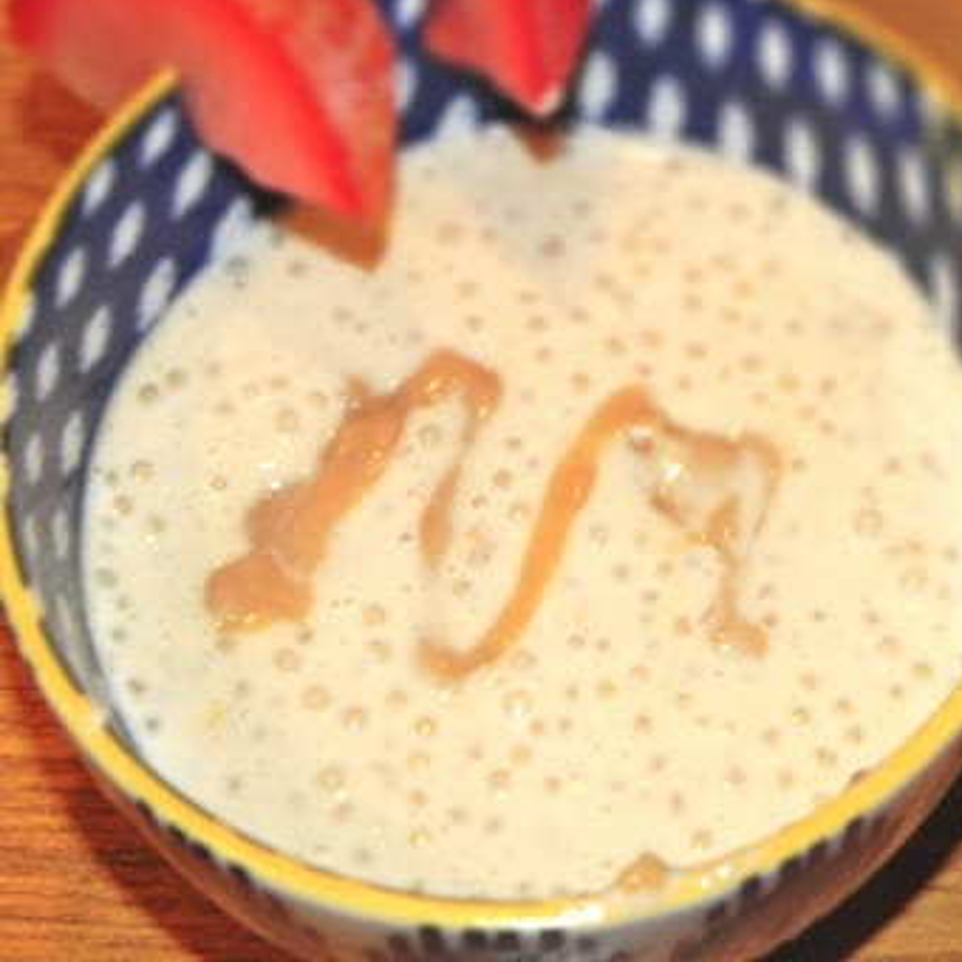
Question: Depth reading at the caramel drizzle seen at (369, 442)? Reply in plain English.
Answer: Estimated at 399 mm.

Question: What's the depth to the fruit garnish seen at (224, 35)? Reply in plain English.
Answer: The fruit garnish seen at (224, 35) sits about 397 mm away.

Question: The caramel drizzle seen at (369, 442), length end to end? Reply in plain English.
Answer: Around 63 mm, longest side.

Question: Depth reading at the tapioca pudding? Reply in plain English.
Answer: Roughly 394 mm from the viewpoint.

